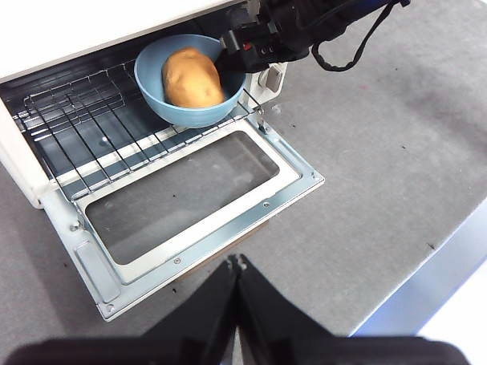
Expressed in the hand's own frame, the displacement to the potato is 1.9 in to the left, 1.9 in up and 12.0 in forward.
